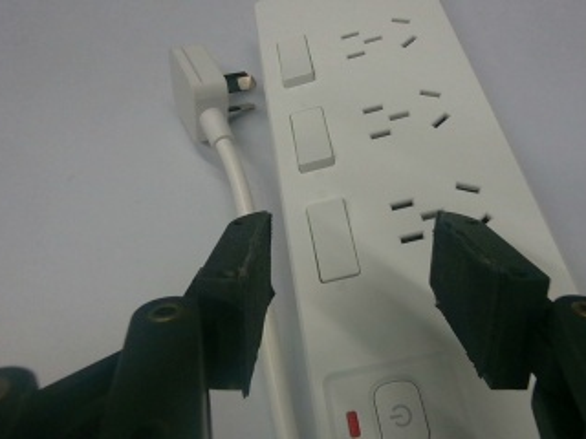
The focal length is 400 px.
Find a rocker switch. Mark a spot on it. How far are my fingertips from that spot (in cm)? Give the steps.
Where the fingertips would meet: at (347, 242), depth: about 11.2 cm
Rocker switch: at (334, 240), depth: about 13.8 cm
Ahead = object depth - fingertip depth = 13.8 - 11.2 = 2.6 cm
Right of the fingertips: about -0.3 cm
Down from the fingertips: about 0.1 cm
Distance = sqrt(ahead^2 + right^2 + down^2) = sqrt(2.6^2 + (-0.3)^2 + 0.1^2) = 2.6 cm
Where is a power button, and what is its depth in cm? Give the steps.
Location: (398, 414)
Opposite edges: (378, 416), (422, 407)
Apparent span = sqrt((422 - 378)^2 + (416 - 407)^2) = 45 px
True span: about 1.2 cm
Distance = focal length * true span / apparent span = 400 * 1.2 / 45 = 10.7 cm
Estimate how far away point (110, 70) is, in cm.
23.8
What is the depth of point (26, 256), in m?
0.192
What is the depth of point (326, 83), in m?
0.169
